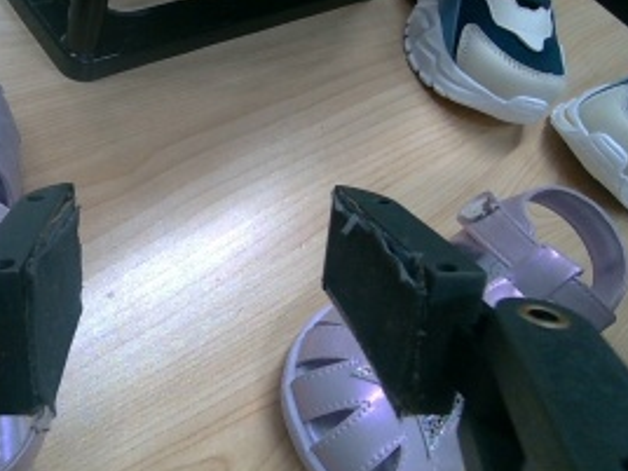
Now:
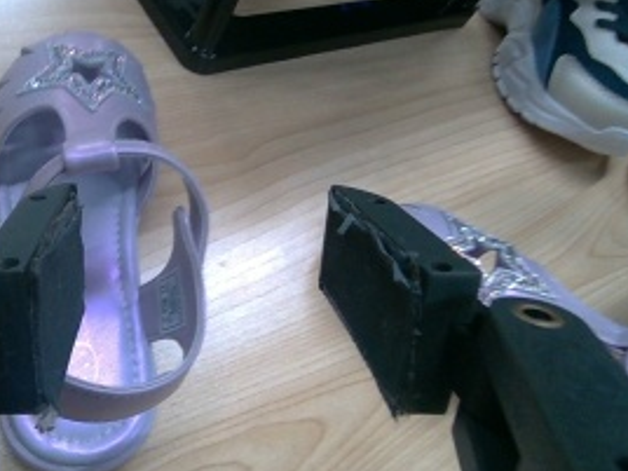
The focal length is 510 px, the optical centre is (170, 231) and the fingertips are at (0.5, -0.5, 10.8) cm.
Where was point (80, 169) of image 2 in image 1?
out of view
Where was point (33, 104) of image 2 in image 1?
out of view
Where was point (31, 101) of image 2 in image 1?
out of view
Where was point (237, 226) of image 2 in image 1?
[127, 249]
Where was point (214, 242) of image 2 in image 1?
[101, 272]
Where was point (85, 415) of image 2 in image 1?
out of view
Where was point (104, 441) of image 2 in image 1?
out of view
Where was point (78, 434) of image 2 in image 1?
out of view
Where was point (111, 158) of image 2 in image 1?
out of view
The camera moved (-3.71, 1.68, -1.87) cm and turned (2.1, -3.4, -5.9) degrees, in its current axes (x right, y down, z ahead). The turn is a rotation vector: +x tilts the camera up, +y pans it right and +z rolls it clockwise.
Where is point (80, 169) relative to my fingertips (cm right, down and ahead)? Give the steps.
Match in image 1: out of view, so can't triangulate
Estimated depth ≈ 13.9 cm
Right of the camera = (x - centre x) × depth / focal length = (80 - 170) × 13.9 / 510 = -2.5 cm
Down from the camera = (y - centre y) × depth / focal length = (169 - 231) × 13.9 / 510 = -1.7 cm
From the fingertips = (right, down, depth) - fingertips = (-2.5, -1.7, 13.9) - (0.5, -0.5, 10.8) = (-3.0, -1.2, 3.1) cm
Between the fingers? no
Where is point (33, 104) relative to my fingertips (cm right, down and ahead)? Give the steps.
Match in image 1: out of view, so can't triangulate
Estimated depth ≈ 17.7 cm
Right of the camera = (x - centre x) × depth / focal length = (33 - 170) × 17.7 / 510 = -4.8 cm
Down from the camera = (y - centre y) × depth / focal length = (104 - 231) × 17.7 / 510 = -4.4 cm
From the fingertips = (right, down, depth) - fingertips = (-4.8, -4.4, 17.7) - (0.5, -0.5, 10.8) = (-5.3, -3.9, 6.9) cm
Between the fingers? no
